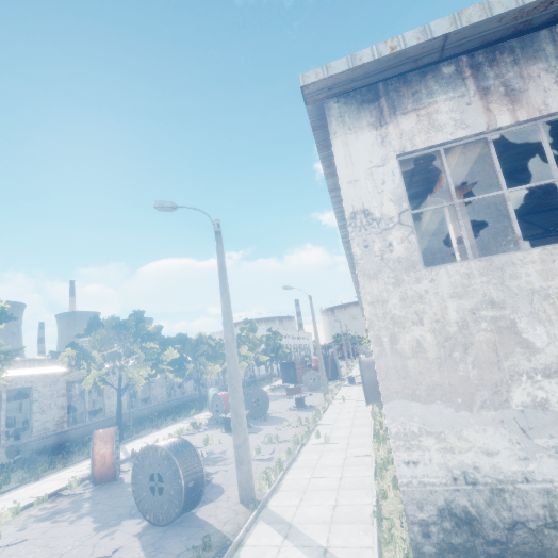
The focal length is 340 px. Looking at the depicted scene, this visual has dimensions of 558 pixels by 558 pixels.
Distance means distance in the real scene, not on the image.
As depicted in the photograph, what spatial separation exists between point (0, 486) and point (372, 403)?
16.7 m

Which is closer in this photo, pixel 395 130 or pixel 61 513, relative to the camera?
pixel 395 130

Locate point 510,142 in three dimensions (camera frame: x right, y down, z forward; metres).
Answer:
(7.81, -4.62, 11.97)

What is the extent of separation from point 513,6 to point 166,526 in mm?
14345

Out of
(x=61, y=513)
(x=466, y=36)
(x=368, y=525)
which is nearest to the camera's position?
(x=466, y=36)

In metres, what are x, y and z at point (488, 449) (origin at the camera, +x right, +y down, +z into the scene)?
(3.75, 3.09, 6.29)

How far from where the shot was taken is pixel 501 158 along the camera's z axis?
13.0 metres

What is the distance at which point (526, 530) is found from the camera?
595 cm

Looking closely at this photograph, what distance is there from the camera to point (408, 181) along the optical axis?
13545mm

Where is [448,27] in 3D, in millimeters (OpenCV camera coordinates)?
(3428, -5110, 7147)

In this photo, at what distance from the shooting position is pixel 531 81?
7258mm

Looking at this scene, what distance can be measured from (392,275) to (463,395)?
2.61 metres

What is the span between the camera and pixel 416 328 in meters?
6.94

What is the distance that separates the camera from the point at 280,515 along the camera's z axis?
8.88 meters

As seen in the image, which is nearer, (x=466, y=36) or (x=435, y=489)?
(x=435, y=489)

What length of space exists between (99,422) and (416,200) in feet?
79.9

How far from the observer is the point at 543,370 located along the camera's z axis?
631cm

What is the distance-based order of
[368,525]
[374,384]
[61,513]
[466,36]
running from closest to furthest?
[466,36] → [368,525] → [61,513] → [374,384]

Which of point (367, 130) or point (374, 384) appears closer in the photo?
point (367, 130)

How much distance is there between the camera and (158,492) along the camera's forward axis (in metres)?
9.22

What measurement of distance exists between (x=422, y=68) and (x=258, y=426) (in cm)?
1956

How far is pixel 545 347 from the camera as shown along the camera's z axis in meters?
6.37

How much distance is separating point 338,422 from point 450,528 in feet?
44.5
